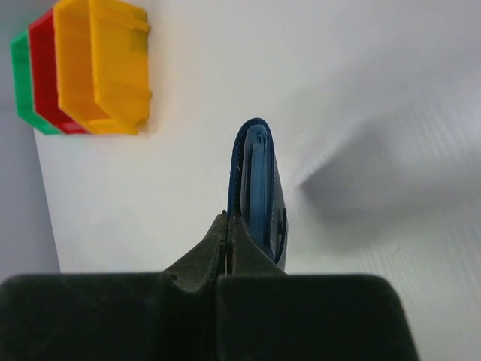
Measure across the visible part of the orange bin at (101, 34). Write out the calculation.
Actual span ≈ 13.2 cm
Edges: (57, 67), (147, 65)
Span in pixels = √((147 − 57)² + (67 − 65)²) = 90 px
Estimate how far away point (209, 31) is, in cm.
33.2
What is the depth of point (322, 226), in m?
0.263
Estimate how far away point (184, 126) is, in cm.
37.4
